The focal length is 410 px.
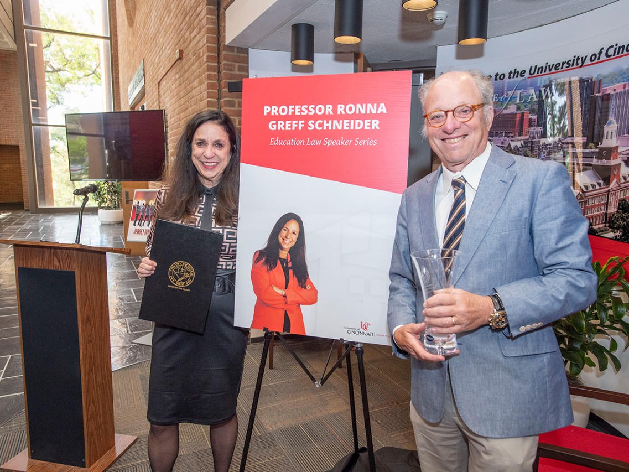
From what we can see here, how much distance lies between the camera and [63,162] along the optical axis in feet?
42.7

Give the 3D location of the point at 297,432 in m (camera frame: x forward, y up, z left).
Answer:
(2.38, -1.14, 0.10)

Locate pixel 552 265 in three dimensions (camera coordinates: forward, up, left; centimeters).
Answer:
(103, -8, -60)

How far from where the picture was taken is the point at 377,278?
4.96ft

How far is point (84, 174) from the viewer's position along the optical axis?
596 centimetres

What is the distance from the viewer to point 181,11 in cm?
502

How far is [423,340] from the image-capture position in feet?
3.54

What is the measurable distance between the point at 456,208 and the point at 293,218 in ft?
2.04

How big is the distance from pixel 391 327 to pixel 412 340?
0.51 ft

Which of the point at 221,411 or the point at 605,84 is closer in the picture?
the point at 221,411

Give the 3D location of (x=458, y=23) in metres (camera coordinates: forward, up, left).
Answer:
(2.85, 1.47, -0.99)

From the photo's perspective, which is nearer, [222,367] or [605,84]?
[222,367]

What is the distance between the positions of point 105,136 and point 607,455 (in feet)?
20.0

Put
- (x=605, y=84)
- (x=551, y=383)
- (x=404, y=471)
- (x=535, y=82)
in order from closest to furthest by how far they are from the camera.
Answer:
(x=551, y=383), (x=404, y=471), (x=605, y=84), (x=535, y=82)

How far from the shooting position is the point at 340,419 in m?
2.53

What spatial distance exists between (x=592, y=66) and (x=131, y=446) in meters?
3.58

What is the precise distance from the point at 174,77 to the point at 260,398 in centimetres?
456

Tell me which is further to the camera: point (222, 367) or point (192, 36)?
point (192, 36)

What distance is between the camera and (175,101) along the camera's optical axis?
5.63 metres

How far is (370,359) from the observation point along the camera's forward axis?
336 centimetres

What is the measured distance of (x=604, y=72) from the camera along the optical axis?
2566 millimetres

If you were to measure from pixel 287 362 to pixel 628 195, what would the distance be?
101 inches

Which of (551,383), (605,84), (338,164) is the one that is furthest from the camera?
(605,84)
